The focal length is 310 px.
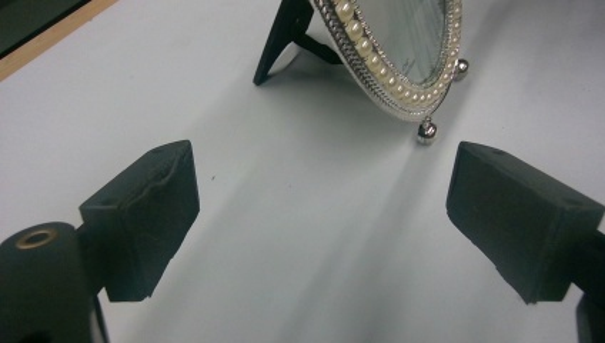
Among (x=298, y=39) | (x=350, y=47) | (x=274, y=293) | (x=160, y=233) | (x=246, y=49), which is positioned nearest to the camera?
(x=160, y=233)

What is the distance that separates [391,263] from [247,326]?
7.0 centimetres

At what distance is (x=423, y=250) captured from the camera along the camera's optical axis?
142 mm

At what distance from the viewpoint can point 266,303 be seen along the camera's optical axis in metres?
0.140

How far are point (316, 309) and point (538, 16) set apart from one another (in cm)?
25.0

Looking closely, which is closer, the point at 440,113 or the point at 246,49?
the point at 440,113

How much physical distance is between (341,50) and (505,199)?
79 mm

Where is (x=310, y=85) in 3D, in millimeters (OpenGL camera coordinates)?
(5, 61, -217)

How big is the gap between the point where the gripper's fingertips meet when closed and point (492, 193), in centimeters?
5.4

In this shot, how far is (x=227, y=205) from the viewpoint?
0.566 ft

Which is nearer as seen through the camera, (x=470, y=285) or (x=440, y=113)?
(x=470, y=285)

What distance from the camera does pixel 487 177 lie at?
8.1cm

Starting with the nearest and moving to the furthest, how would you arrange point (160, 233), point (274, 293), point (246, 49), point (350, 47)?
1. point (160, 233)
2. point (350, 47)
3. point (274, 293)
4. point (246, 49)

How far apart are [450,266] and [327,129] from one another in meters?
0.101

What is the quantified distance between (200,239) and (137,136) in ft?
0.332

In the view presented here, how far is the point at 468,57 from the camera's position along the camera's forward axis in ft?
0.680

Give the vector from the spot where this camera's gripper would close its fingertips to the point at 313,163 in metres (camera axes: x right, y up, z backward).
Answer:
(0.001, 0.000, -0.071)

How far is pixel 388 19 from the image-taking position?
0.140 meters

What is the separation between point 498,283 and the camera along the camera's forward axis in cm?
12.9

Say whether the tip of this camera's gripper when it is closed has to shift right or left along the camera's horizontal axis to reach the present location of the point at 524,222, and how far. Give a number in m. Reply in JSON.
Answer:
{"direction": "right", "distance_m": 0.047}

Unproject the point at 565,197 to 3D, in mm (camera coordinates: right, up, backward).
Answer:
(56, -6, -65)

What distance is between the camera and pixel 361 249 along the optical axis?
0.146 metres

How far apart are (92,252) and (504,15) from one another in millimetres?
284

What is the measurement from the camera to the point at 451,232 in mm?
144

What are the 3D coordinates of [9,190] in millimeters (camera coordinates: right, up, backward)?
(-197, -13, -206)

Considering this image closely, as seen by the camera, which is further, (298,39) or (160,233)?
(298,39)

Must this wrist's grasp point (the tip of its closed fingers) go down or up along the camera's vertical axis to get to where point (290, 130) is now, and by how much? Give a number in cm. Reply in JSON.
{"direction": "up", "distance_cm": 2.1}
